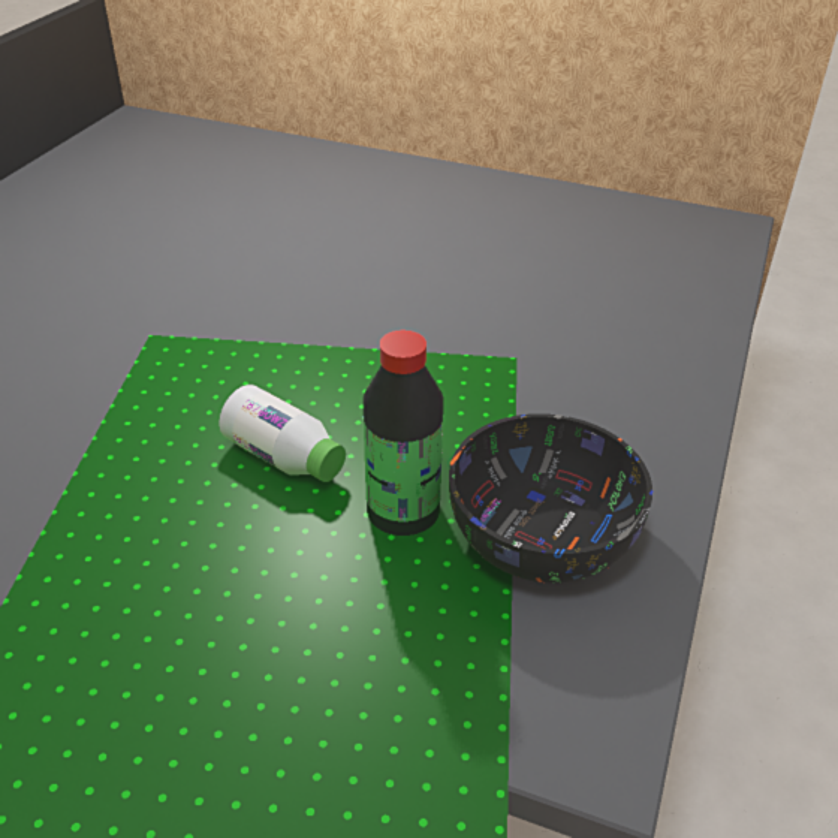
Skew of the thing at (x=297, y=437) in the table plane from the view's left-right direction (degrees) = 38
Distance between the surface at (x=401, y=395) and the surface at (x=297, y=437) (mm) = 122
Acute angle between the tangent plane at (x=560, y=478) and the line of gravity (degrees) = 41
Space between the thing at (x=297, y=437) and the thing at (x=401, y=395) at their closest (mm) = 29
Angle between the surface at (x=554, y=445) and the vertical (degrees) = 17
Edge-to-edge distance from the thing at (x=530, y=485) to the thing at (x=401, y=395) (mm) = 7
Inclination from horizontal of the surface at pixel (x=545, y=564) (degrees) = 84
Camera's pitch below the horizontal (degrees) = 40
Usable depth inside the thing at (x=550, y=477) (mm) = 51
